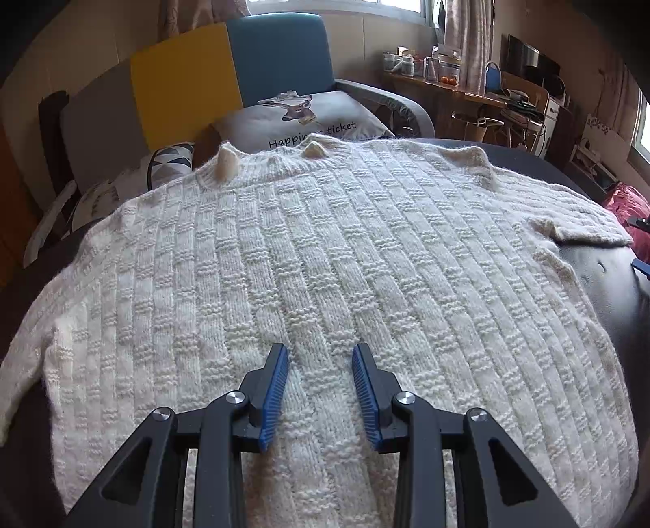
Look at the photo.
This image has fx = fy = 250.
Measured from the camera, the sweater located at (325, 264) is 16 cm away.
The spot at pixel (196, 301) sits 14 cm from the camera.
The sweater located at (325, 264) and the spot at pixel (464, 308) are 9 cm apart.
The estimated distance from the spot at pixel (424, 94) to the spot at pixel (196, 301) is 138 cm.
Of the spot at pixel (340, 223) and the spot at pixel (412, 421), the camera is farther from the spot at pixel (340, 223).
